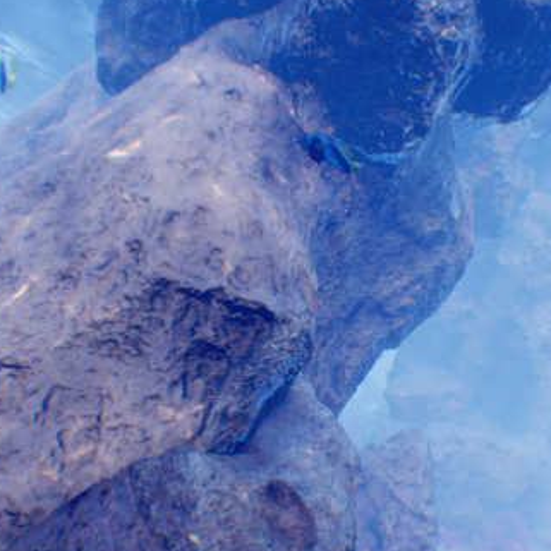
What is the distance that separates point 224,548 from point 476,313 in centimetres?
1950

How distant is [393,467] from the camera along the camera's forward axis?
1105 cm

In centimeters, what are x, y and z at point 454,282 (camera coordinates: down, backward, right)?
(17, -1072, 360)

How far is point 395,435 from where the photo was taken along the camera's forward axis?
1187cm

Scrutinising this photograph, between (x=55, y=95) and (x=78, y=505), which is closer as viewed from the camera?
(x=78, y=505)

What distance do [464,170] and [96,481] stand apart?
13.6m

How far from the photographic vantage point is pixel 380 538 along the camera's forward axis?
10.3 meters

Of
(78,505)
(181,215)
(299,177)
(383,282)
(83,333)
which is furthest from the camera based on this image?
(383,282)

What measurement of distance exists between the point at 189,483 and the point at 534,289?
19.2m

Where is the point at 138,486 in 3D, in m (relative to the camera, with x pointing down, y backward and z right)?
(1.69, -4.29, -1.07)

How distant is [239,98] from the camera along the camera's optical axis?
7161mm

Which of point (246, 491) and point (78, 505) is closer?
point (78, 505)

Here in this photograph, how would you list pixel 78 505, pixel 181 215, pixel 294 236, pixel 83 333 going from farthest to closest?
1. pixel 294 236
2. pixel 181 215
3. pixel 83 333
4. pixel 78 505

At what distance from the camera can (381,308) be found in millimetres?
9798

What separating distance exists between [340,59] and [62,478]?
5.80 m

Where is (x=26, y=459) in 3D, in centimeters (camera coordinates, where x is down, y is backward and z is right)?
(150, -449, -198)

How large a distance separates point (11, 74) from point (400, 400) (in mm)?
17156

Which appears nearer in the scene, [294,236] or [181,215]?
[181,215]

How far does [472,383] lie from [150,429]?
2031 centimetres

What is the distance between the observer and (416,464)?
36.5ft

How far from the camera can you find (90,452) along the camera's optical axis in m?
4.61

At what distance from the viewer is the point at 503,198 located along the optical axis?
15260 mm

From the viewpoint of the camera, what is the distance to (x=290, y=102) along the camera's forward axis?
7.59 m
